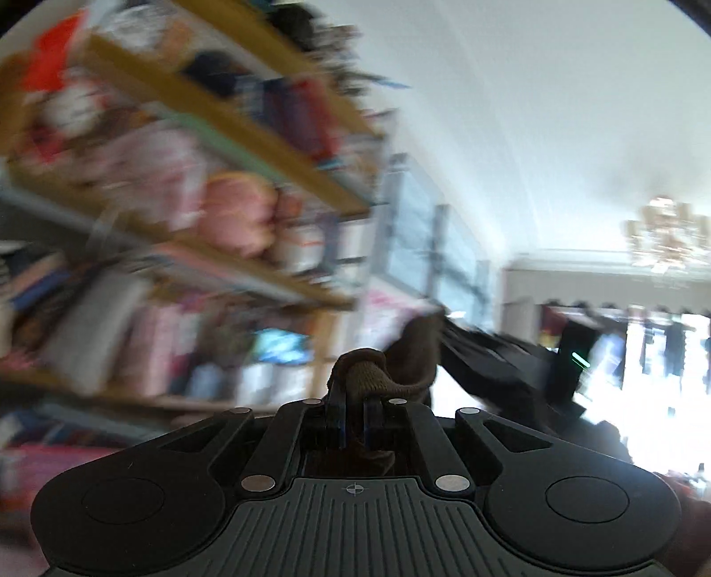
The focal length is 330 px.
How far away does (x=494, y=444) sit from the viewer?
0.071 meters

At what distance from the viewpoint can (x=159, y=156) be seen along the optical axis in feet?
1.576

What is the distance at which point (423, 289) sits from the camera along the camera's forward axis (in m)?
1.950

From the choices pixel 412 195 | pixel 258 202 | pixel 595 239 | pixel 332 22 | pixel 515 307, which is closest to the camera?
pixel 258 202

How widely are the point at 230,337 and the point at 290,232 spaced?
0.274 m

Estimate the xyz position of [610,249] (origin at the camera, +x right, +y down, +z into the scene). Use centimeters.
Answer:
(269.6, -59.4, 270.1)

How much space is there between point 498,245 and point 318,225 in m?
2.612

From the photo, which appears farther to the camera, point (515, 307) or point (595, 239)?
point (515, 307)

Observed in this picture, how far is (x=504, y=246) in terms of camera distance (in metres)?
3.099

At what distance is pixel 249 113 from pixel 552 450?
821 millimetres

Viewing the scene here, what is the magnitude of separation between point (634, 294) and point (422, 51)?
3.377m

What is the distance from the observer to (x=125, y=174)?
17.48 inches

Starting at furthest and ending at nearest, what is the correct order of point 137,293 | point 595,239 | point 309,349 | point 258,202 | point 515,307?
point 515,307 > point 595,239 > point 309,349 > point 258,202 > point 137,293

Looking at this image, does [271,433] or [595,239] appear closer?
[271,433]

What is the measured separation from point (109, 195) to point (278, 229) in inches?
15.33

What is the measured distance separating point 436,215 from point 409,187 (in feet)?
1.249

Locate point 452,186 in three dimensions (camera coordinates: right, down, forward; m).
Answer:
(0.660, -0.812, 2.090)

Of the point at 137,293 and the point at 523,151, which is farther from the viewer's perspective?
the point at 523,151

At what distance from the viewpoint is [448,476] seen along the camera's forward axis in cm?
6.0

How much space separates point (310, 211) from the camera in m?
0.874

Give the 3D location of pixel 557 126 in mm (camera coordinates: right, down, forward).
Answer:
(1279, -1141, 1588)

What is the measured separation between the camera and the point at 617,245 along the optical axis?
101.95 inches

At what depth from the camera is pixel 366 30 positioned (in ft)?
3.565
